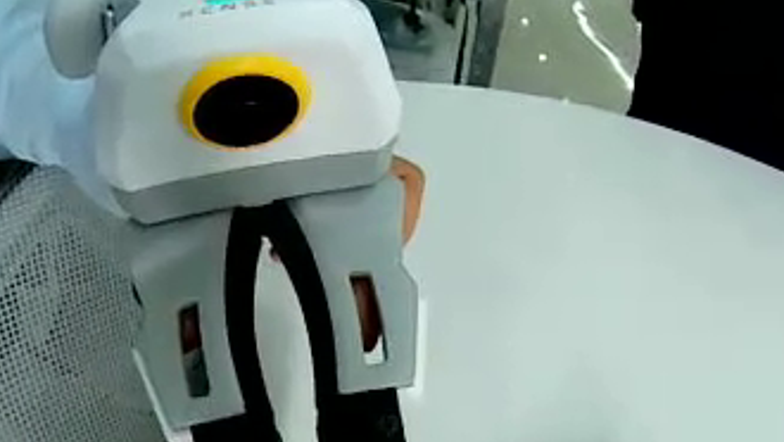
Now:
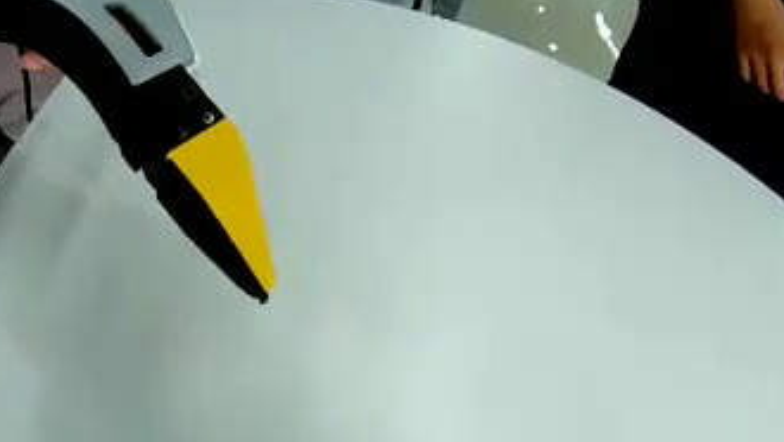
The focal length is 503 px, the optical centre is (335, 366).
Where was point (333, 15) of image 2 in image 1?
[456, 105]
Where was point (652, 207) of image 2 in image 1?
[718, 222]
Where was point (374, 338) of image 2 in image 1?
[584, 358]
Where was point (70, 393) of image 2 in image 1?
hidden
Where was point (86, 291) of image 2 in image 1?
hidden
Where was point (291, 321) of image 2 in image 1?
[531, 357]
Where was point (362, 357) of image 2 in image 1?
[581, 372]
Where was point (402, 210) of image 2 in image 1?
[571, 264]
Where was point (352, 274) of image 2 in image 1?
[557, 316]
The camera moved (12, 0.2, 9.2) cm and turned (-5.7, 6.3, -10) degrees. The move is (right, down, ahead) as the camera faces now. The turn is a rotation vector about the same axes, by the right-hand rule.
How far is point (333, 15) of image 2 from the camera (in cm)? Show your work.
Same point in image 1: (456, 105)
Lens distortion: too large to triangulate
Depth ≈ 33.2 cm
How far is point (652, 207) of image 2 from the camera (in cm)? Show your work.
Same point in image 1: (718, 222)
Lens distortion: too large to triangulate
Depth ≈ 31.3 cm
